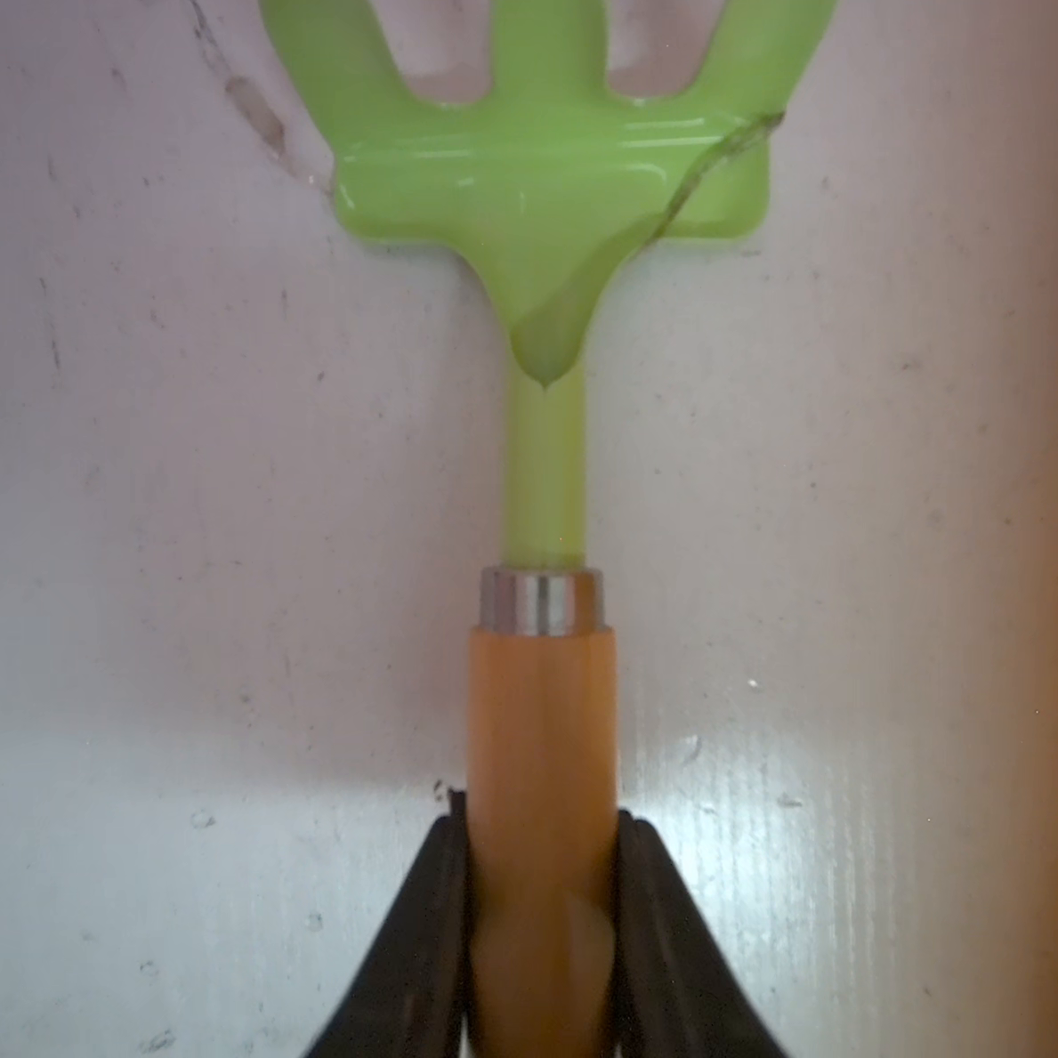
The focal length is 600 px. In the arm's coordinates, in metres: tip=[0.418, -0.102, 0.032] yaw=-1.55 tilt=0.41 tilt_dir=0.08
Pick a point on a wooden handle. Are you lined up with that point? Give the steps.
Wooden handle: pixel (530, 959)
Where the gripper would land: (536, 853)
Offset right in the image ~ 0.000 m
Offset up in the image ~ -0.002 m
Image right, in the arm's axes = (cos(yaw), sin(yaw)) = (cos(-1.55), sin(-1.55)) = (0.021, -1.000)
Image up, in the arm's axes = (-sin(yaw), cos(yaw)) = (1.000, 0.021)
Move = offset right * image right + offset up * image up = 0.000 * (0.021, -1.000) + (-0.002) * (1.000, 0.021) = (-0.002, 0.000) m
New position = tip + move = (0.418, -0.102) + (-0.002, 0.000) = (0.416, -0.102) m
Distance to move = sqrt((-0.002)**2 + 0.000**2) = 0.002 m
Lined up (within 0.02 m)? 0.002 < 0.02, so yes
